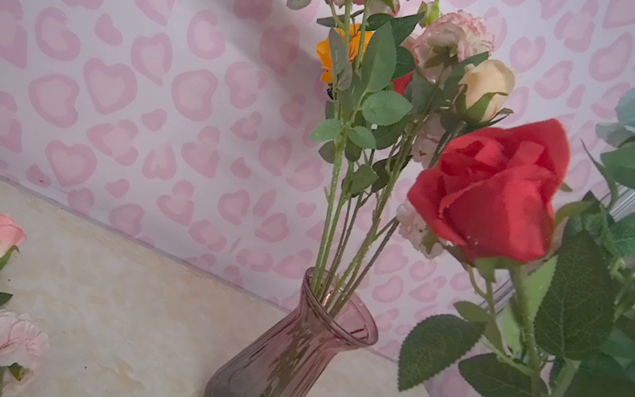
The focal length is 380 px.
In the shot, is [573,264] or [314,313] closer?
[573,264]

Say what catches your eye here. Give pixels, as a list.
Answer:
- purple glass vase [282, 370]

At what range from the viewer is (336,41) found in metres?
0.376

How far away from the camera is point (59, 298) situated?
1.333 feet

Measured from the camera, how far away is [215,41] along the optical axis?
0.530 m

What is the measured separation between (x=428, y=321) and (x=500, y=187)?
74mm

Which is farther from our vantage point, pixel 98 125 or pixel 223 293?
pixel 223 293

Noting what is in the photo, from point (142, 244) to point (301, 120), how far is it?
1.075ft

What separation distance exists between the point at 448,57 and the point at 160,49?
0.362 meters

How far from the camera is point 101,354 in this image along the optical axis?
1.299ft

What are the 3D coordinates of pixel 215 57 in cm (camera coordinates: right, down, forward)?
(-15.0, -18.8, 53.8)

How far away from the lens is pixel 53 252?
0.449 metres

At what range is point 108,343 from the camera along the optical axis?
1.352 ft

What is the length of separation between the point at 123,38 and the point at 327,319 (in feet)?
1.403

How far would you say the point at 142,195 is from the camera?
23.23 inches

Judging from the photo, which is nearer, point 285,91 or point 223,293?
point 285,91

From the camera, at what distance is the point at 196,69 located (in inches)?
21.12

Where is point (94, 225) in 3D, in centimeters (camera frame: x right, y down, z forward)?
(-34.9, 3.9, 54.1)
